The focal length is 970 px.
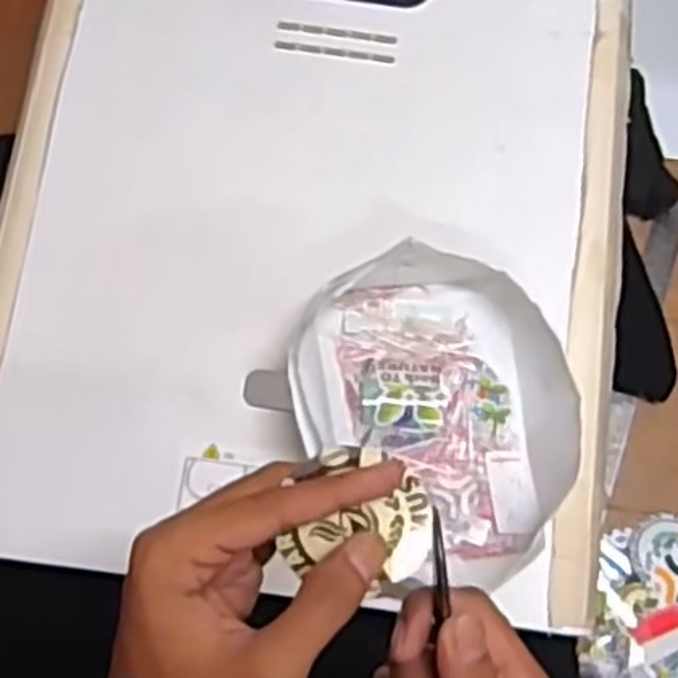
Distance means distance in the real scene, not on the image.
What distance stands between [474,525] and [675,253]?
36.7 centimetres

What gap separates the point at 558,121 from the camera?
661mm

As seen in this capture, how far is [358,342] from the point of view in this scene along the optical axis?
1.981ft

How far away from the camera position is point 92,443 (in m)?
0.593

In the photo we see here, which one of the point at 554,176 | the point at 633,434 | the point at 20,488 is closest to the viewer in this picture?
the point at 20,488

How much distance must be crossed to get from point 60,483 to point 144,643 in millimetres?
261

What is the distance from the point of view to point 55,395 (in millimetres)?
600

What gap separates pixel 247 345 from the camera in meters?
0.612

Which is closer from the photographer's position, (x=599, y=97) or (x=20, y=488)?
(x=20, y=488)

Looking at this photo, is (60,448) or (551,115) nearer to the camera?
(60,448)

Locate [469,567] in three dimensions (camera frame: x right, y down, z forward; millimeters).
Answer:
(75, 131, 561)

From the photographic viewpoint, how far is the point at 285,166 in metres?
0.647

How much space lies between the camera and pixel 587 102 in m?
0.665

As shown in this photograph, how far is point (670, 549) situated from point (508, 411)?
9.72 inches

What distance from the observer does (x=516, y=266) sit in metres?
0.635

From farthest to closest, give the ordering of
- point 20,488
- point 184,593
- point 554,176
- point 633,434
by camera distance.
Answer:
point 633,434 > point 554,176 > point 20,488 > point 184,593

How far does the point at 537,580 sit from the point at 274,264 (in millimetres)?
252

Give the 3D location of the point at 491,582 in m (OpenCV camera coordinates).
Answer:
(0.087, 0.138, 0.556)

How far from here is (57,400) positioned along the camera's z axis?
59.8 cm

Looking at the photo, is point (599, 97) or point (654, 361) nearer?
point (599, 97)

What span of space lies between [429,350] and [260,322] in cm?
10.8

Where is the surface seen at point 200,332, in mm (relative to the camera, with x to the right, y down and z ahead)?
(-88, -4, 614)

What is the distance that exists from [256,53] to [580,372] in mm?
305
